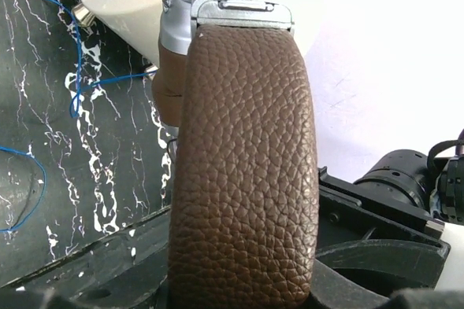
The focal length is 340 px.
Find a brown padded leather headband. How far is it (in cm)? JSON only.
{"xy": [246, 187], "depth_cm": 7.5}
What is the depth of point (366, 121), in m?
0.79
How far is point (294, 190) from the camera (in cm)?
7.5
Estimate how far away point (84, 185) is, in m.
0.43
